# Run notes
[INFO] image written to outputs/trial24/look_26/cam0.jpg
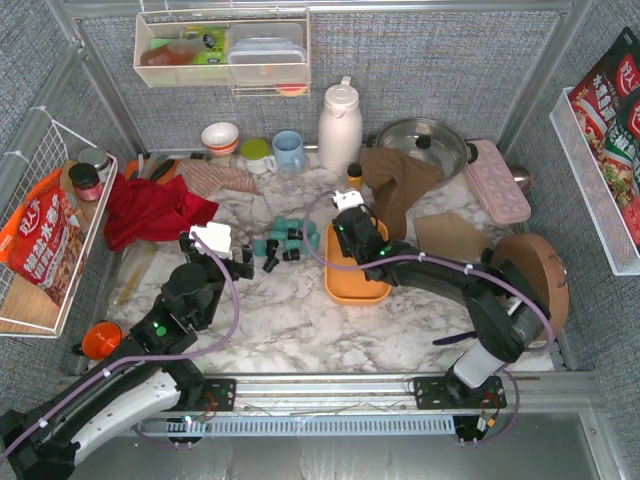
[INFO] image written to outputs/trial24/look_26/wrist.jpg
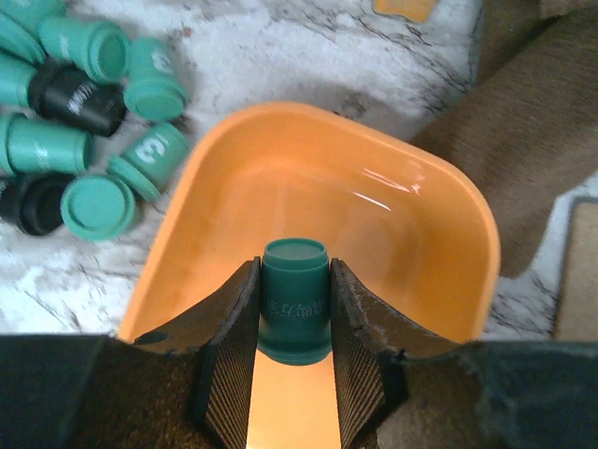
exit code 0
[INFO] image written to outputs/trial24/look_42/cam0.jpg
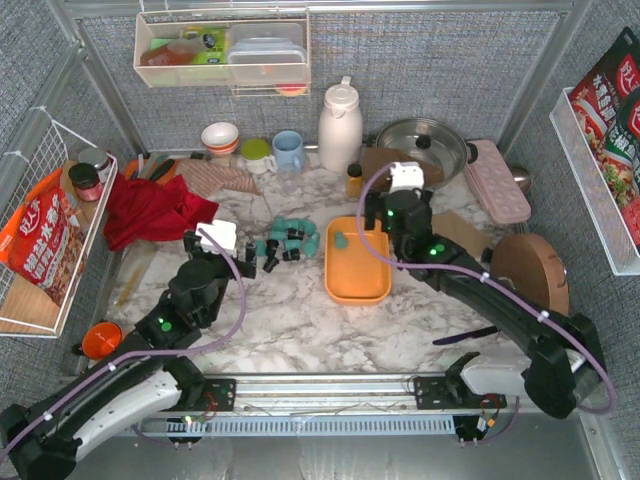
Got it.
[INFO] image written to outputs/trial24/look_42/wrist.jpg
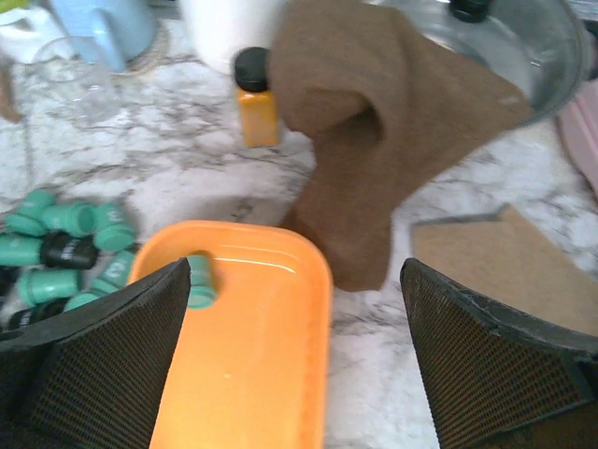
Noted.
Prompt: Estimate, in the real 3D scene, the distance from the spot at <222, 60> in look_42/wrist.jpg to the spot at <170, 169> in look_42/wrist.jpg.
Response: Around 145 mm.

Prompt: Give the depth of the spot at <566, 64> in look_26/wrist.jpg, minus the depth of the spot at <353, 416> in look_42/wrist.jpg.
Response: -146 mm.

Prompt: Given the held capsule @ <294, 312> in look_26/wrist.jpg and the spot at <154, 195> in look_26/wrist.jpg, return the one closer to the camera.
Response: The held capsule @ <294, 312> in look_26/wrist.jpg.

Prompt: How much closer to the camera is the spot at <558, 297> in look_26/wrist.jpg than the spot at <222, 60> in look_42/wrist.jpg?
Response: 168 mm.

